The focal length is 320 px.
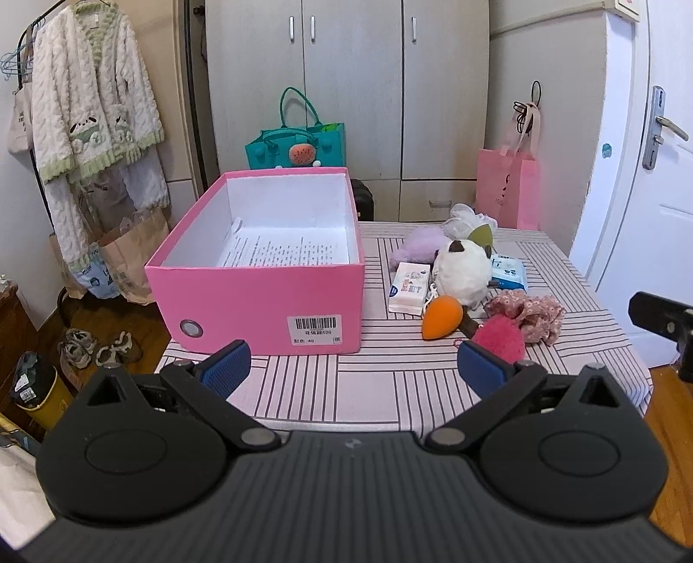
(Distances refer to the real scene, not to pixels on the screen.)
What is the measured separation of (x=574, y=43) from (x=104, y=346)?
6.271ft

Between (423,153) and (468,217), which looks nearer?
(468,217)

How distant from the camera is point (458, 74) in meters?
1.010

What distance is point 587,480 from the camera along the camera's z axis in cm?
3.5

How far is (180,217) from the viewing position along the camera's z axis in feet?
4.402

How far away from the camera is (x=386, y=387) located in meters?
0.290

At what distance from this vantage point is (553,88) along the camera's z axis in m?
0.665

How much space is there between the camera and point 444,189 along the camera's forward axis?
50.19 inches

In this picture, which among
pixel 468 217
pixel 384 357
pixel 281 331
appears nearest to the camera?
pixel 281 331

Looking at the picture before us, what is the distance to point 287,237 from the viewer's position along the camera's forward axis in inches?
20.74

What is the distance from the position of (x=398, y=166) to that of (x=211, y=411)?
48.66 inches

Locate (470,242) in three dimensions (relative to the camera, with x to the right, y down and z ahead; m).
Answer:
(0.144, -0.030, 0.370)

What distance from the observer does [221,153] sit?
1099 millimetres

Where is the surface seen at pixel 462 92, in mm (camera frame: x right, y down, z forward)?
(425, -667, 1050)

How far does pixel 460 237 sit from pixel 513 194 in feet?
1.707

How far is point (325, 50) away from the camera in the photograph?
3.075ft

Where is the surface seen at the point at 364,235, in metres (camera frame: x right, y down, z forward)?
(0.023, -0.054, 0.543)

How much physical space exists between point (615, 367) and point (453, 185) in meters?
1.098

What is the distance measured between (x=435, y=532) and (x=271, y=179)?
51.9 cm

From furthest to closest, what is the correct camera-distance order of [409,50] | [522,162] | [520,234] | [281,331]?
[409,50] > [522,162] > [520,234] > [281,331]

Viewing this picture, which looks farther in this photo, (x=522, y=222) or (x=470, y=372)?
(x=522, y=222)

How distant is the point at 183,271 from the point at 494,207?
0.984 m

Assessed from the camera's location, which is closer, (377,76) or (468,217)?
(468,217)
